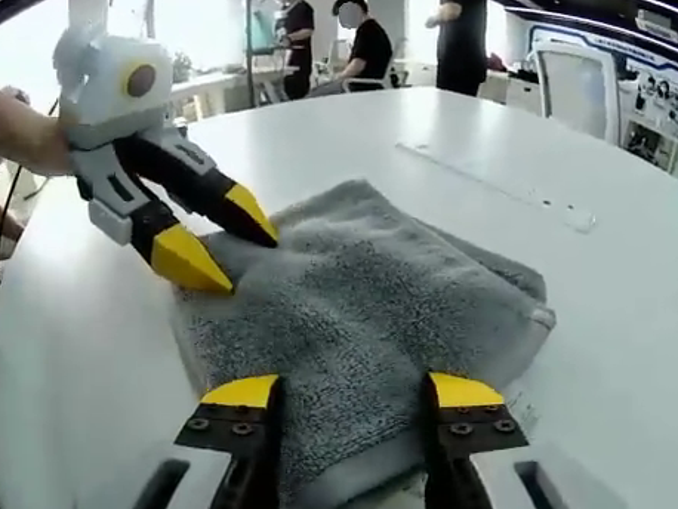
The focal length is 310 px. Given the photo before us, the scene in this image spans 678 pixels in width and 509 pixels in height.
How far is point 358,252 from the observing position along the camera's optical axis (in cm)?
16.0

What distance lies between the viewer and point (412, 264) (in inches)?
5.83

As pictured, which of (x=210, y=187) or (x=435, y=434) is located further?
(x=210, y=187)

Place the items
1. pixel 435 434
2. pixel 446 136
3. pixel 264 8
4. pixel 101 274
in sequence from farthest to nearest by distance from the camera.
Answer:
pixel 264 8, pixel 446 136, pixel 101 274, pixel 435 434

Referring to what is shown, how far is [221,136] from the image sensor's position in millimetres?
509

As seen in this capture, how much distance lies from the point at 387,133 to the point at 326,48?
4430mm

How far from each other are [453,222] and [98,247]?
0.344m

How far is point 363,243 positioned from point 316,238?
0.028 m

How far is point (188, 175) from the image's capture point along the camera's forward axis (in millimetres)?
189

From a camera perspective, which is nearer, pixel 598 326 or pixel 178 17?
pixel 598 326

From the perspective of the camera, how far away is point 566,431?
4.25 inches

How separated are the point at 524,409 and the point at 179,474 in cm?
15.1

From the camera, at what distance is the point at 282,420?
102 mm

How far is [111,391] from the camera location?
0.438 ft

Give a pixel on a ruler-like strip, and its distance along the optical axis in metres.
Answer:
[498, 191], 0.309 metres

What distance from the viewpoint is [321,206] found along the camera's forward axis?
0.201m

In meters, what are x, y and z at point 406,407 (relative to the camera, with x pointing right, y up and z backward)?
(0.025, -0.057, -0.105)

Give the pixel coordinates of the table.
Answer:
(653, 339)

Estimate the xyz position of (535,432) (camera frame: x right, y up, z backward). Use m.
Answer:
(0.094, -0.089, -0.112)
